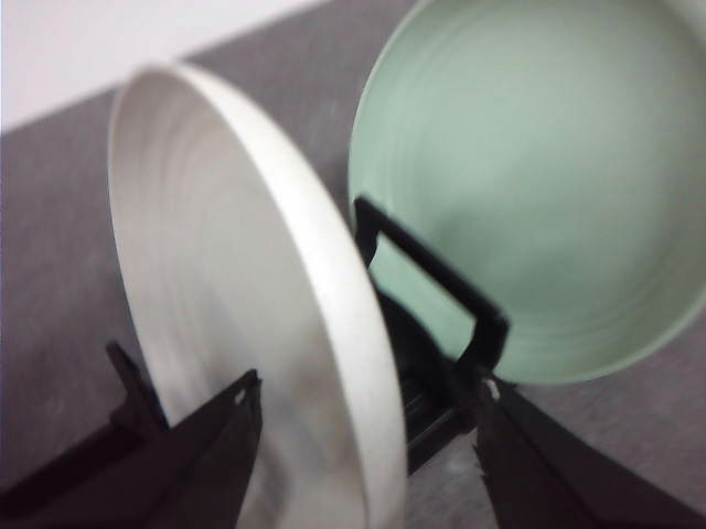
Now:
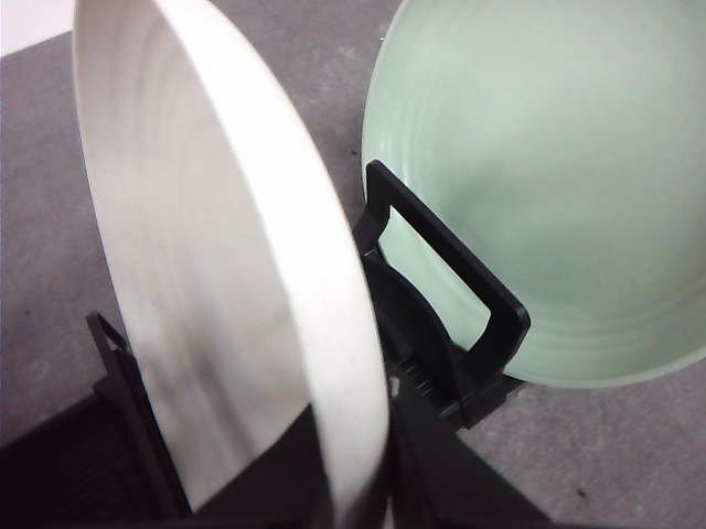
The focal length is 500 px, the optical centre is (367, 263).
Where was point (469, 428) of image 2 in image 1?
[466, 434]
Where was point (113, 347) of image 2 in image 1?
[131, 373]
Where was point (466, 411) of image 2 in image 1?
[461, 417]
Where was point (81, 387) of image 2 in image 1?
[96, 420]
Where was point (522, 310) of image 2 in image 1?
[505, 312]
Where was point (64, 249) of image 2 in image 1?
[75, 295]
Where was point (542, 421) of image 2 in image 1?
hidden
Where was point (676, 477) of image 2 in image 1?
[657, 466]
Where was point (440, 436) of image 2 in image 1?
on the gripper
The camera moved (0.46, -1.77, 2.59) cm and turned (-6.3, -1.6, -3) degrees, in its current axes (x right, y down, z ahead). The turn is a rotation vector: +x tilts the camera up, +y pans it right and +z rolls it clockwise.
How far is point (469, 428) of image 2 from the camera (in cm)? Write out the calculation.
Match in image 1: (466, 434)
Lens distortion: small
Corrected for the turn = (466, 434) rotated by (6.3, 1.6, 3) degrees = (470, 380)
Disparity in y = 380 - 428 = -48 px
Pixels from centre = 380 - 263 = 117 px
Depth = (focal length · move down - pixels from centre · move ahead) / disparity = (500 · (-1.77) - 117 · 2.59) / (-48) = (-885 - 303.03) / (-48) = -1188.03 / (-48) = 24.8 cm
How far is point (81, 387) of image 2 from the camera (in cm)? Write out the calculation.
Match in image 1: (96, 420)
Lens distortion: small
Corrected for the turn = (96, 420) rotated by (6.3, 1.6, 3) degrees = (114, 346)
Disparity in y = 346 - 387 = -41 px
Pixels from centre = 346 - 263 = 83 px
Depth = (focal length · move down - pixels from centre · move ahead) / disparity = (500 · (-1.77) - 83 · 2.59) / (-41) = (-885 - 214.97) / (-41) = -1099.97 / (-41) = 26.8 cm
